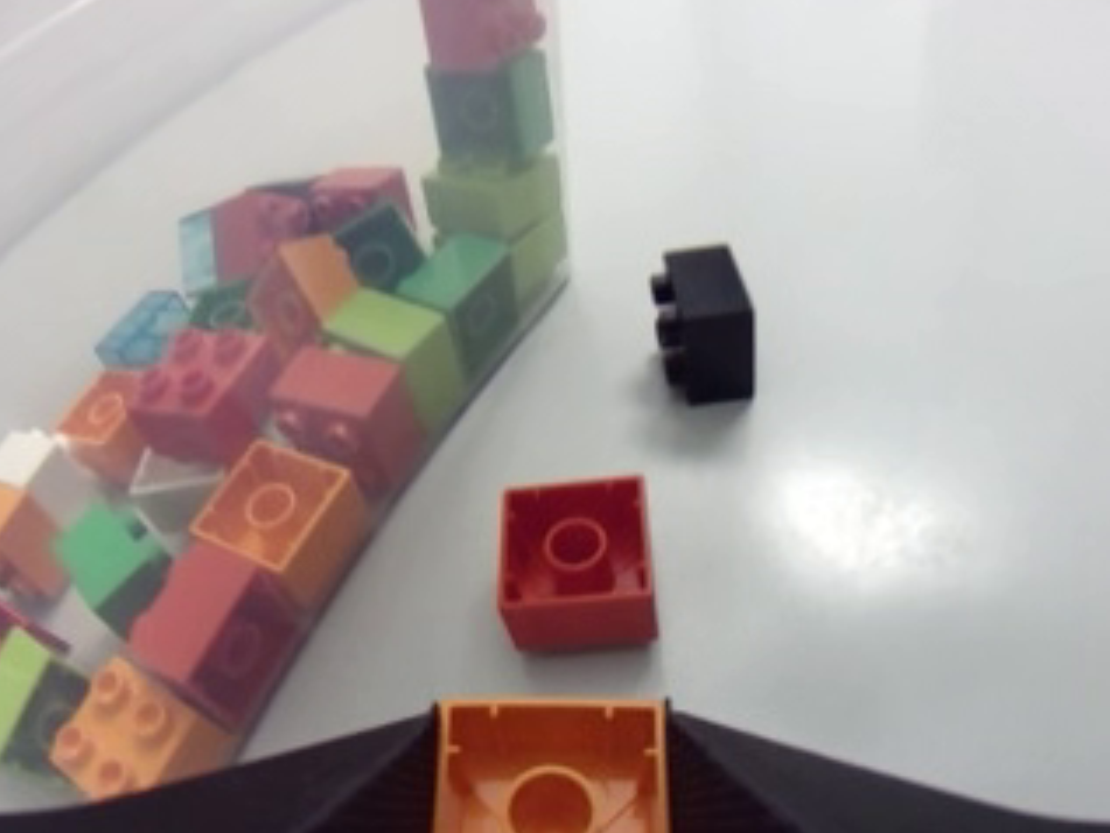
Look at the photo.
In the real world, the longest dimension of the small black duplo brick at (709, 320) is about 4.3 cm.
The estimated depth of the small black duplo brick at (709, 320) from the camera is 18.9 cm.
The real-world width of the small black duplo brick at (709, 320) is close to 2.5 cm.
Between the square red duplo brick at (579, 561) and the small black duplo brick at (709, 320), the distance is 6.9 cm.
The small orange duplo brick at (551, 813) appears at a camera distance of 9.9 cm.
